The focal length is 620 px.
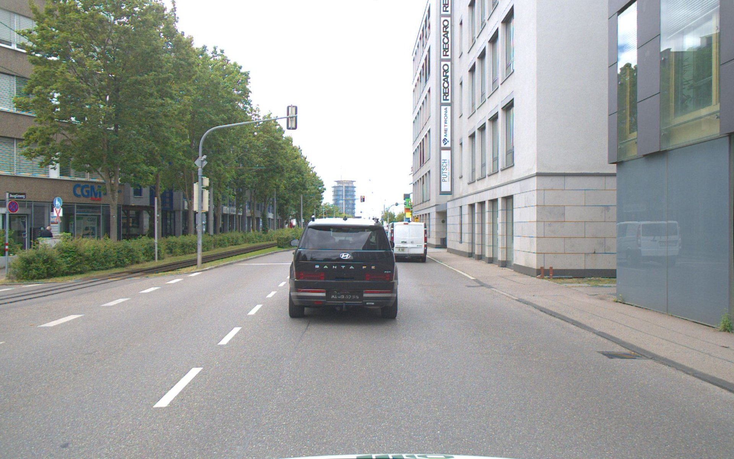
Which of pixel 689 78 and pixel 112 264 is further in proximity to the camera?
pixel 112 264

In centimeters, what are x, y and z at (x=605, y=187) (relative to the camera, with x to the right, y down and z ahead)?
(769, -122, 2045)

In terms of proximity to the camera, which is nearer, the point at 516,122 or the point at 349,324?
the point at 349,324

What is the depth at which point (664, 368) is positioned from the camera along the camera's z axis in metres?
7.33

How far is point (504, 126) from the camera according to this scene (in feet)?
84.4

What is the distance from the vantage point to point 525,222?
22126 millimetres

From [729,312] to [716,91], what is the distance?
11.3ft

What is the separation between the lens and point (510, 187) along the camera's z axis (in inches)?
957

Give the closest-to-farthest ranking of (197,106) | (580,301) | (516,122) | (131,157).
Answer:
(580,301)
(516,122)
(131,157)
(197,106)

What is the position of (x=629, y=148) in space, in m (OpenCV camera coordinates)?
(5.74, -1.65, 13.78)

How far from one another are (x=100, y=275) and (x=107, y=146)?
709 centimetres

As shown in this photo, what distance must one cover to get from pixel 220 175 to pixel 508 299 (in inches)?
1422

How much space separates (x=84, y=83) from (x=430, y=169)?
30916 mm

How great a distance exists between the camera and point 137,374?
6.77 m

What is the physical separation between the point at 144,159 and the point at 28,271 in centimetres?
1194

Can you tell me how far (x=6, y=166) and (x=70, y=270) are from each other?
15.2m

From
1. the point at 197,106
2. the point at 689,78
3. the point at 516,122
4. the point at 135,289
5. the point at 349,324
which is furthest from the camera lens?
the point at 197,106

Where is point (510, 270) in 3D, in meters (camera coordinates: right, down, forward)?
(5.27, 1.63, 23.63)

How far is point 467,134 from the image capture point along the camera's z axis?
3432cm

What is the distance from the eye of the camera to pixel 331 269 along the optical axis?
9.59 metres

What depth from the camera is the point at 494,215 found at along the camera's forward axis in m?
28.3

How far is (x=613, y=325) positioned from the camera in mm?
10434

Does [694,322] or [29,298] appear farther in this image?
[29,298]
